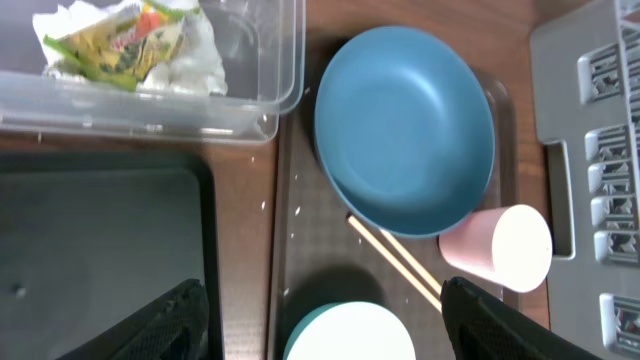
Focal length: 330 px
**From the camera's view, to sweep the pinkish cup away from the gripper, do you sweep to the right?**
Yes

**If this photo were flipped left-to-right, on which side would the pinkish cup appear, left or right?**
Left

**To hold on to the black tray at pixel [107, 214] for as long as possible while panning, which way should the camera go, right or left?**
Left

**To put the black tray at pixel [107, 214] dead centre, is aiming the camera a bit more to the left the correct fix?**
Yes

